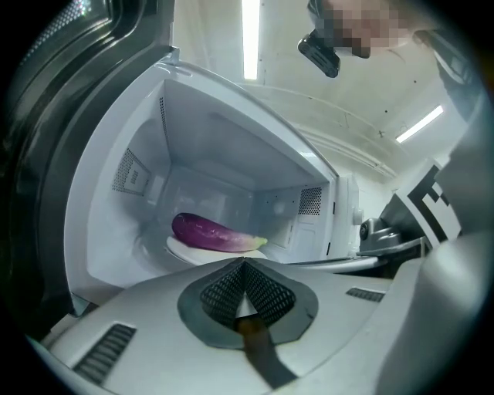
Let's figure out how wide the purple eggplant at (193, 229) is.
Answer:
1.5 in
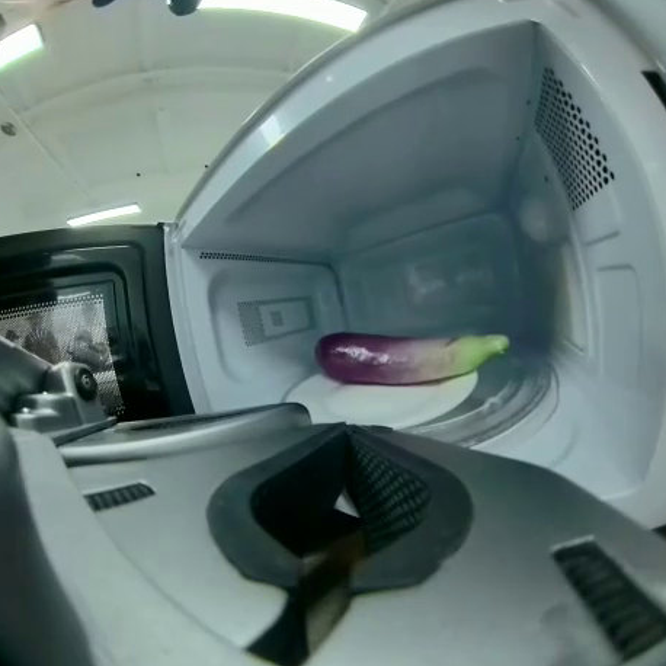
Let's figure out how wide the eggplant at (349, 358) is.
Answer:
1.3 in
